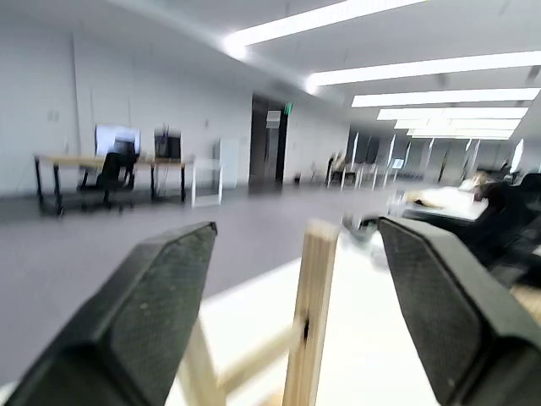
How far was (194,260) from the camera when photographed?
0.080 metres

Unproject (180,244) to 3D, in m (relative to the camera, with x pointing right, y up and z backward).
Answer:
(-0.028, -0.008, -0.072)

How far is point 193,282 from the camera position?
7.8 cm

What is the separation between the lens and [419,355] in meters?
0.072

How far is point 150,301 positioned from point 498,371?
0.070m

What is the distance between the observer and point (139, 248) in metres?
0.067

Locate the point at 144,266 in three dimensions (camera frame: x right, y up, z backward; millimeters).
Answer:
(-31, -11, -58)

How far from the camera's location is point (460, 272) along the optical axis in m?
0.059

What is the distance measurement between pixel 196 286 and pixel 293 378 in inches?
6.69

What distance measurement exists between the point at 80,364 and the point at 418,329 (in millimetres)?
77

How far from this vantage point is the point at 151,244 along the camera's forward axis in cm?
6.7

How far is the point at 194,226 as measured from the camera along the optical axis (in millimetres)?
89

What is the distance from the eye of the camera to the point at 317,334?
0.626 ft

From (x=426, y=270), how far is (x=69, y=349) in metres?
0.077

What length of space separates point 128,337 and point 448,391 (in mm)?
70

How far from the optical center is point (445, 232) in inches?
2.83

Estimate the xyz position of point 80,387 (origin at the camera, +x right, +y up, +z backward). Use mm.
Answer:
(-34, -29, -43)
